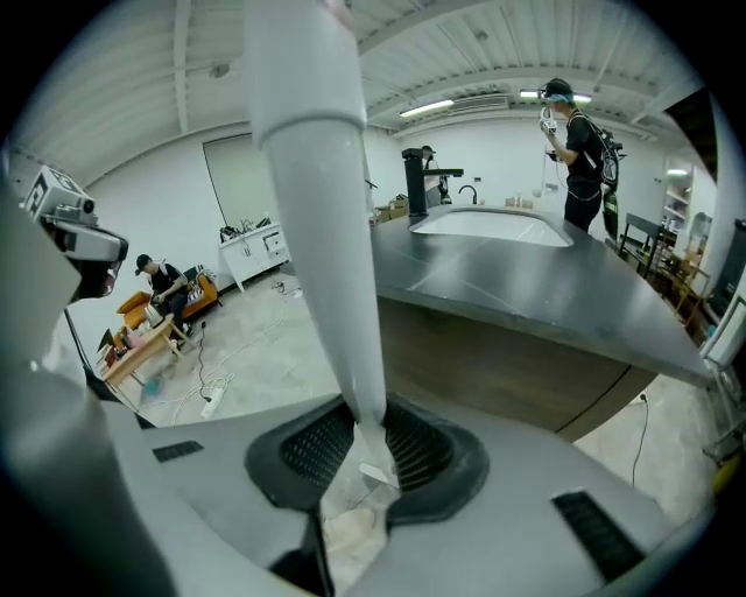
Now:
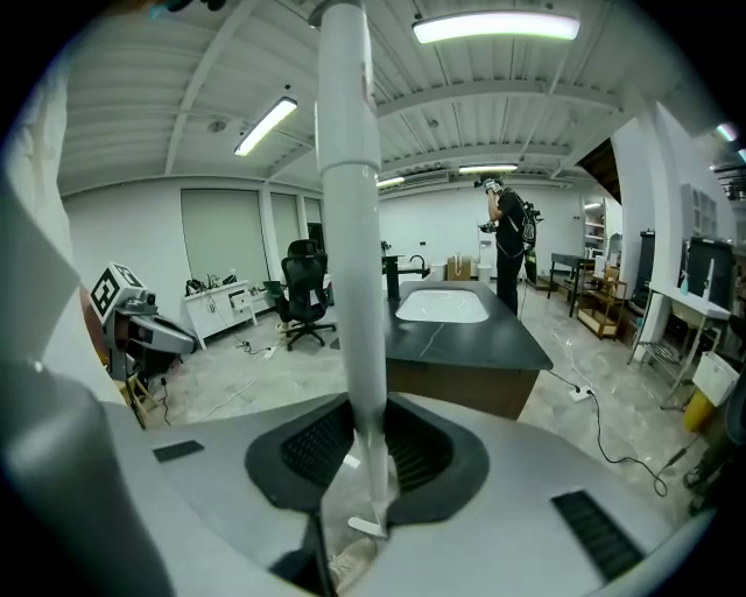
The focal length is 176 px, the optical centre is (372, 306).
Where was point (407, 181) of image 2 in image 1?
[457, 105]
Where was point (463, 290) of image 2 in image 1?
[527, 217]
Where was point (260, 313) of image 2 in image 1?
hidden
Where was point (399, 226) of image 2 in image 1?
[449, 158]
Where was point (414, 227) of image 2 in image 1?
[468, 160]
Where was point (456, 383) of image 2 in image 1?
[500, 362]
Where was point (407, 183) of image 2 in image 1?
[457, 108]
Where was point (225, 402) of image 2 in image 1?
[252, 341]
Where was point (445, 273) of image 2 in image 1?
hidden
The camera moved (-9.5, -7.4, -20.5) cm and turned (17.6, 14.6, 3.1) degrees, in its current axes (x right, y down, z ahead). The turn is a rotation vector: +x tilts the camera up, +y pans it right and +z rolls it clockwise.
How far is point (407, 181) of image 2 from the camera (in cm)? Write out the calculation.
In image 1: (457, 105)
Lens distortion: too large to triangulate
Depth ≈ 376.2 cm
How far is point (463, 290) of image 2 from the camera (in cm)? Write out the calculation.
In image 1: (527, 217)
Lens distortion: too large to triangulate
Depth ≈ 80.6 cm
